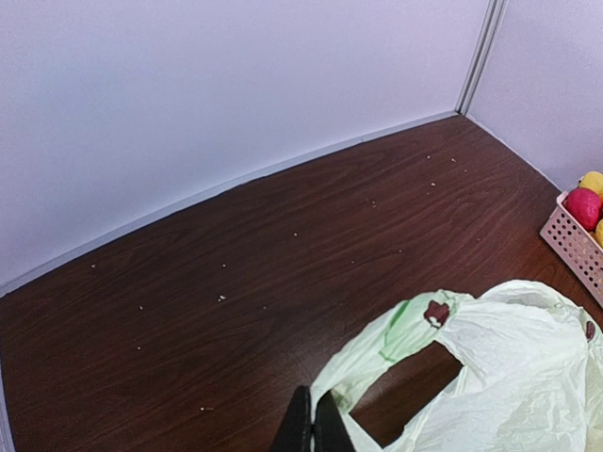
**Could you estimate how far point (x=219, y=282) is from the camera (cm)? Round it. Leave out the unit.**
40

**Who's closer to the camera, point (x=225, y=325) or point (x=552, y=231)?**
point (x=225, y=325)

**Compute the depth of point (x=431, y=131) in camera coordinates. Give it in cm. Round it. Leave out the unit.**
67

**In this image, is point (x=426, y=267) over 20 centimeters away from the camera?**
Yes

**I need the actual distance from point (x=431, y=131) to point (x=218, y=213), not the on-screen one. Give it in cm. Round it. Leave out the unit.**
51

**Point (x=83, y=386) closer than point (x=218, y=213)?**
Yes

**what's the real distance point (x=426, y=267) to point (x=219, y=282)
Give it in cm. Round it. Leave out the unit.**
29

